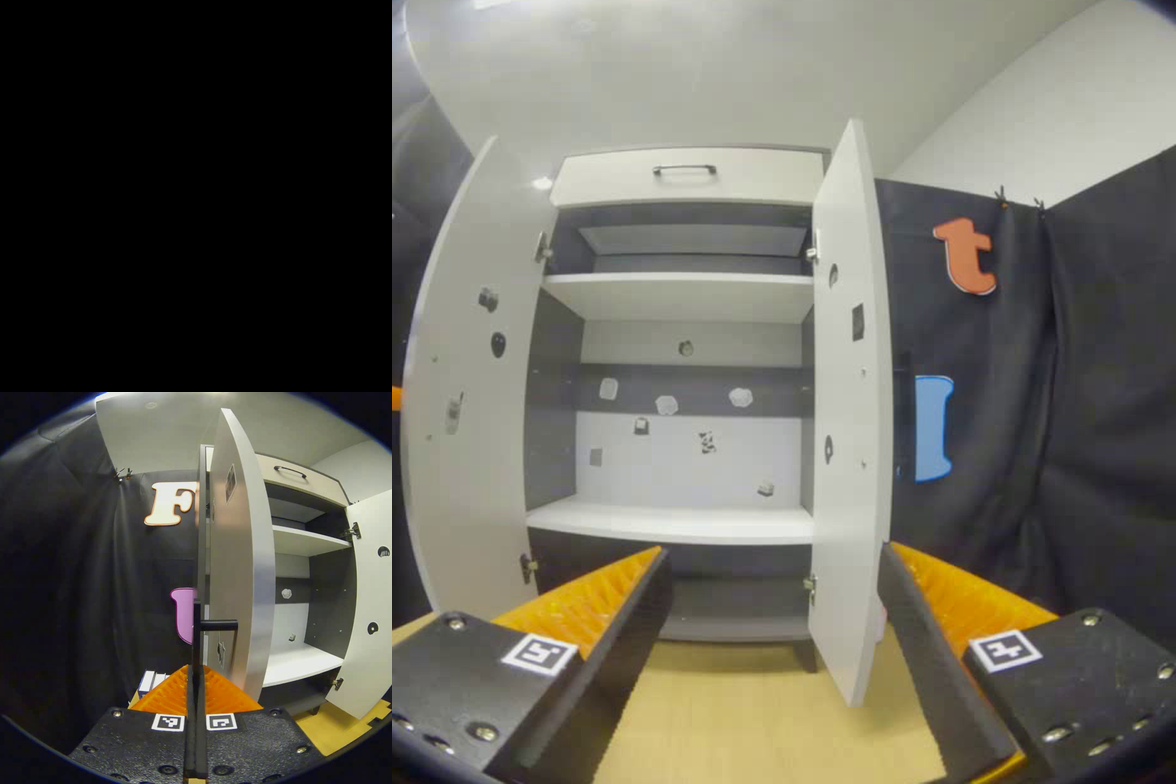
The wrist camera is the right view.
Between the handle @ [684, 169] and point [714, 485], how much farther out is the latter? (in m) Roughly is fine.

0.24 m

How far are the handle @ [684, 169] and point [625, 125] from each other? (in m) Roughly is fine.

1.81 m

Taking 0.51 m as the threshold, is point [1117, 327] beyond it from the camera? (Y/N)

Y

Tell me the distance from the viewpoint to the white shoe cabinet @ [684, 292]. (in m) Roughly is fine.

0.69 m

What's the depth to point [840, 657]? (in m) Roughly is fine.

0.39 m

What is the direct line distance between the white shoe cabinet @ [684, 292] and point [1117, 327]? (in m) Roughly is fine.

1.11 m

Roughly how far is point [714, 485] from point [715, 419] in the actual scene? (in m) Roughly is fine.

0.17 m

